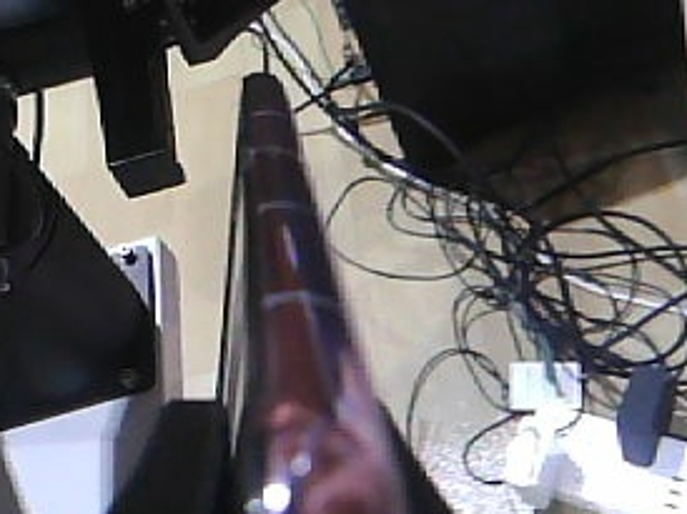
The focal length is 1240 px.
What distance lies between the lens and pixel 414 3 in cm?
134.9

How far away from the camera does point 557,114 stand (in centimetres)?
154.5

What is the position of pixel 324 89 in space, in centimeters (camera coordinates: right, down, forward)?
(-2.6, -23.1, 170.5)

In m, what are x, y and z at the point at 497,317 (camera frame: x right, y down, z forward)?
(0.174, 0.068, 1.436)

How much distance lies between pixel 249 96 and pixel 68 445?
38.6 centimetres

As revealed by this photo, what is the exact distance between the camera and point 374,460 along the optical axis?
0.09 m

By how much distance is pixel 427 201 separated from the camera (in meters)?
1.55

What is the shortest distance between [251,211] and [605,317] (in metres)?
1.30

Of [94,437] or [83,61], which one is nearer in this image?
[83,61]

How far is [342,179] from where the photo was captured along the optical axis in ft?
5.30

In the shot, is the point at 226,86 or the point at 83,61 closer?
the point at 83,61

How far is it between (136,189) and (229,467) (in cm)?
30.5

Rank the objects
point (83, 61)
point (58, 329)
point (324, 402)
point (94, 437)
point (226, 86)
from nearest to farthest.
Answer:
point (324, 402) → point (83, 61) → point (58, 329) → point (94, 437) → point (226, 86)

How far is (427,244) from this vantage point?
59.88 inches

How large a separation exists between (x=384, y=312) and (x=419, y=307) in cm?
4.2

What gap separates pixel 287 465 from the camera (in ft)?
0.29

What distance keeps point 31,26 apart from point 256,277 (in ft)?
1.03

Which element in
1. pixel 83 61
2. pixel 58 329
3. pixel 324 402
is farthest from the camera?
pixel 58 329

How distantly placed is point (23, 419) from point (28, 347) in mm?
62

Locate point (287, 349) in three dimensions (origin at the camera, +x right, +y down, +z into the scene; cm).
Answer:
(-0.4, 0.7, 9.3)

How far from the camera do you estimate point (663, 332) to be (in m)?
1.35

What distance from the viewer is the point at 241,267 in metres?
0.12
